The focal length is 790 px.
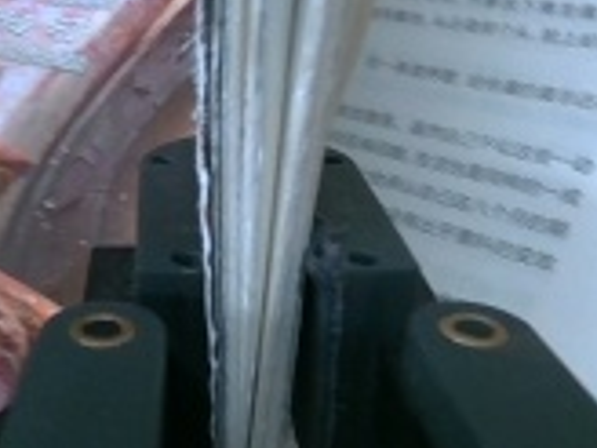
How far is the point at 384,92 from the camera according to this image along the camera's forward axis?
0.16m

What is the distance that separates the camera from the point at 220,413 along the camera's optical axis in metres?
0.08

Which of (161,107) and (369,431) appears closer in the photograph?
(369,431)

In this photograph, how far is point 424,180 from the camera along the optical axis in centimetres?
14.7

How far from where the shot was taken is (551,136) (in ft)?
0.47

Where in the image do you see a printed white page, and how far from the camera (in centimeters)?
(562, 45), 14.7 centimeters

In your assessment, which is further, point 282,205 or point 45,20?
point 45,20

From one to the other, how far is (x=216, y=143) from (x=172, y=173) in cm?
2.6

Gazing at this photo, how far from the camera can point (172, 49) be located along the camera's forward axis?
0.557 ft

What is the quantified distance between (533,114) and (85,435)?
10.9cm

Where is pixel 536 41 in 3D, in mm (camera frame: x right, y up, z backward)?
(42, 33, -149)

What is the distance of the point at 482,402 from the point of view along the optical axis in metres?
0.07

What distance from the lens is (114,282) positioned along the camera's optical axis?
0.09 m

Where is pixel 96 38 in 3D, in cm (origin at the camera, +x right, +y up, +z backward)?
(-4.8, 4.4, -18.1)

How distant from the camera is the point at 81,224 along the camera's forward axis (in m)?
0.16

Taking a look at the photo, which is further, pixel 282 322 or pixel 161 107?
pixel 161 107
